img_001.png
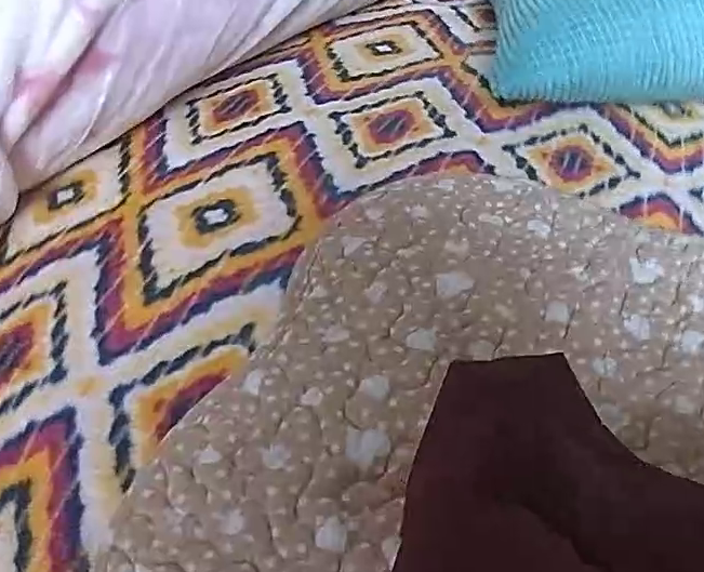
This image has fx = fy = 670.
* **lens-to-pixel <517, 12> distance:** 0.446m
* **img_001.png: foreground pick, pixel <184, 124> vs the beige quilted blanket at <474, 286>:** The beige quilted blanket at <474, 286>
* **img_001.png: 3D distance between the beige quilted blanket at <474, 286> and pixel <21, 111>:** 0.272m
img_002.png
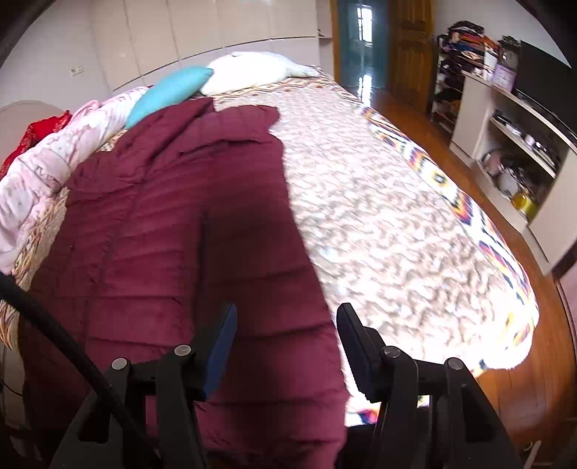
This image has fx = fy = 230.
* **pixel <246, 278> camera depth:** 0.184m
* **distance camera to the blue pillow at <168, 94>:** 0.704m
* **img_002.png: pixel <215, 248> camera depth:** 0.206m
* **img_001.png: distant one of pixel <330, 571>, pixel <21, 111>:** Pixel <21, 111>
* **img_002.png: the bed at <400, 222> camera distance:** 0.223m
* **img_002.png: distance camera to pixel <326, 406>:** 0.121m
